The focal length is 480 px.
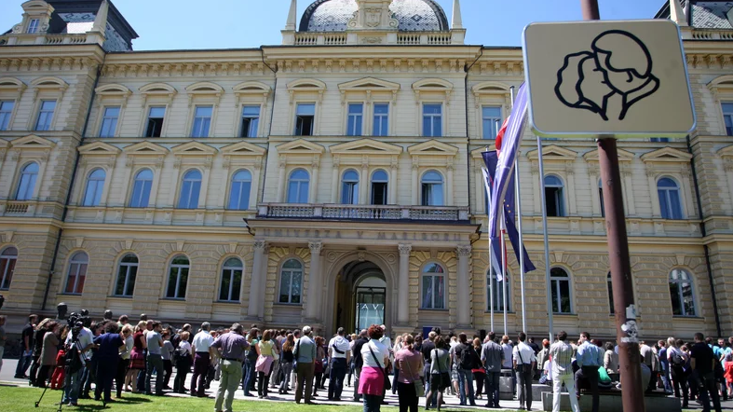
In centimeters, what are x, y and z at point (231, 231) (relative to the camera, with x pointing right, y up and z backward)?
(-729, -138, -2565)

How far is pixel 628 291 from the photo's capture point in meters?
3.05

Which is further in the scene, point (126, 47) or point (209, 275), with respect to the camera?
point (126, 47)

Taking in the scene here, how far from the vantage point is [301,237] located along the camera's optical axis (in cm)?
2371

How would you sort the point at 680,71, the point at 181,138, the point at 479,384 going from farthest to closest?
the point at 181,138, the point at 479,384, the point at 680,71

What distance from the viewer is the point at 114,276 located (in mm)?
25842

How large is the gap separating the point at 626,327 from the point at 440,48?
84.1 ft

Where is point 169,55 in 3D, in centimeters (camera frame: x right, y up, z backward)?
(-1187, 904, -2857)

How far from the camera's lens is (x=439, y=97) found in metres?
26.9

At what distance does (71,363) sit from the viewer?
986 cm

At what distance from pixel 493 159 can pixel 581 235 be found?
30.9 feet

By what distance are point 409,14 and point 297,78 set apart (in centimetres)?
868

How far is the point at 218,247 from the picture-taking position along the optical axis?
25.7 m

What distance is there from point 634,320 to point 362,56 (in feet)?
84.9

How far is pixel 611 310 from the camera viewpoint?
2336cm

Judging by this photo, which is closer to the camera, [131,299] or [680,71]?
[680,71]

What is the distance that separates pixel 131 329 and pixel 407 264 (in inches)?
522

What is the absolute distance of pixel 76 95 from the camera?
92.7 ft

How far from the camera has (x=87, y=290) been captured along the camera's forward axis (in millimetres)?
25608

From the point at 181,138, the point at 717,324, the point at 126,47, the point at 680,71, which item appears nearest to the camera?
the point at 680,71

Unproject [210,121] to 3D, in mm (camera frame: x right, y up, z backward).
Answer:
(-9168, 4970, -28024)

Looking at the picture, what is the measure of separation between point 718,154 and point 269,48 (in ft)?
80.8

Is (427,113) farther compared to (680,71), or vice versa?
(427,113)
